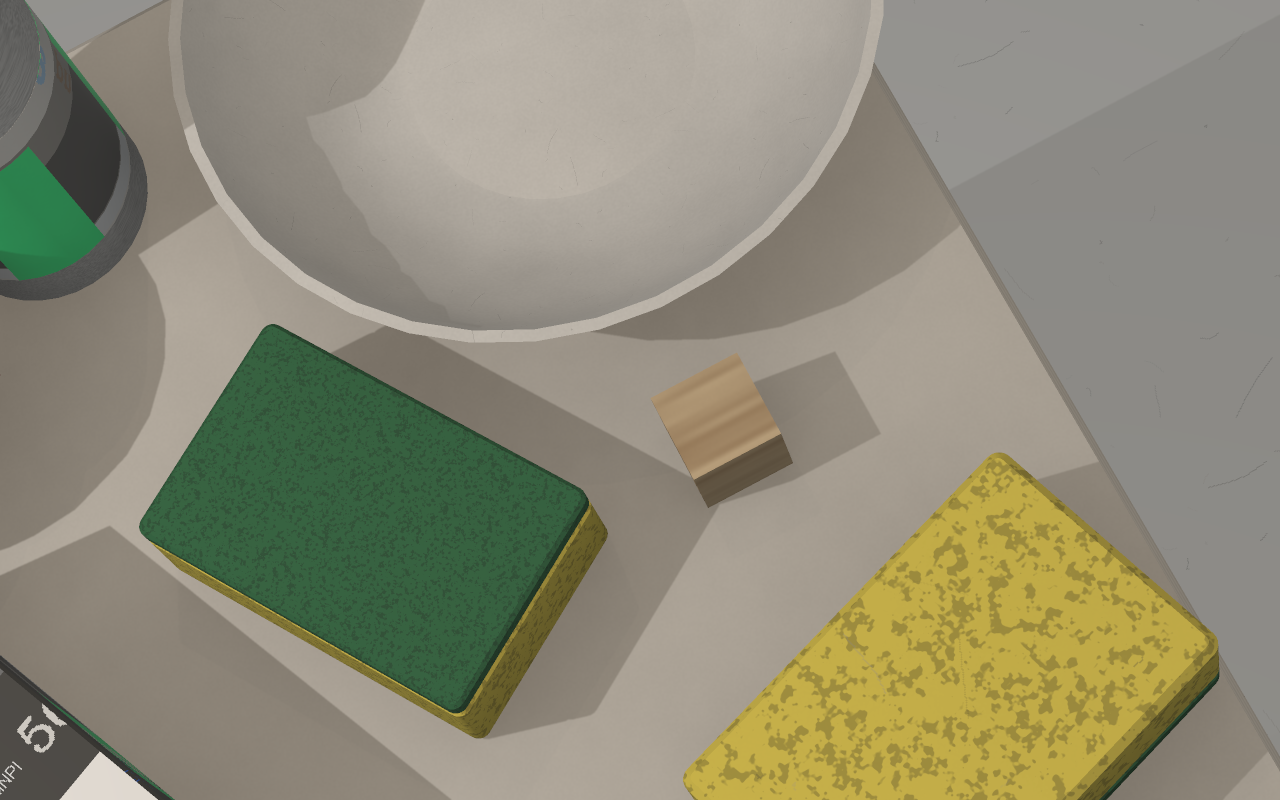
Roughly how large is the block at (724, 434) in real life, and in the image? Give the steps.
True size ≈ 3.1 cm
Opposite edges: (693, 375), (751, 484)
Size in pixels = √((751 - 693)² + (484 - 375)²) = 123 px
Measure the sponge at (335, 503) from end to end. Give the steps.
True size ≈ 9.6 cm
Opposite edges: (200, 426), (552, 627)
Size in pixels = √((552 - 200)² + (627 - 426)²) = 405 px
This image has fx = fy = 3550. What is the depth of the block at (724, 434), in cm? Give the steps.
Distance from the camera = focal length · true size / size in pixels = 3550 · 3.1 / 123 = 89.5 cm
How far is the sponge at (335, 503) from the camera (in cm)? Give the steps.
Distance from the camera = focal length · true size / size in pixels = 3550 · 9.6 / 405 = 84.1 cm
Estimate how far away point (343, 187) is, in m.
0.87
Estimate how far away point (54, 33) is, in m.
1.69
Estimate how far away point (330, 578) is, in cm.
82.0
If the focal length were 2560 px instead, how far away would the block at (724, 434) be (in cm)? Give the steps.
Distance from the camera = focal length · true size / size in pixels = 2560 · 3.1 / 123 = 64.5 cm
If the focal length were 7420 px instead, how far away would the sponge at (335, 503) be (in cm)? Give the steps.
Distance from the camera = focal length · true size / size in pixels = 7420 · 9.6 / 405 = 175.9 cm
